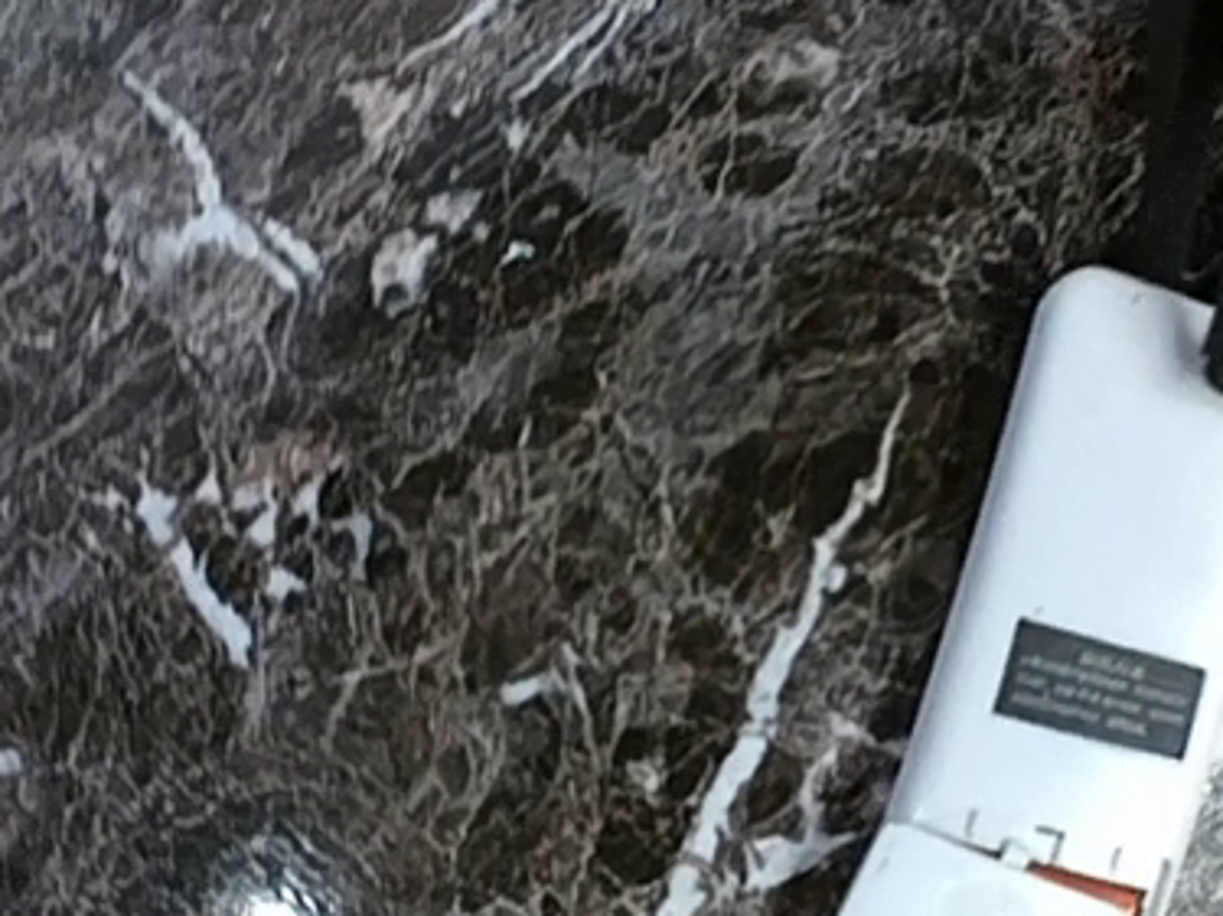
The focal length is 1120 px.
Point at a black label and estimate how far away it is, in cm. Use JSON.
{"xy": [1071, 682], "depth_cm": 18.2}
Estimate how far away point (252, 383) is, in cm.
19.9
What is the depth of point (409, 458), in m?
0.199
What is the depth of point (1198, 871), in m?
0.194
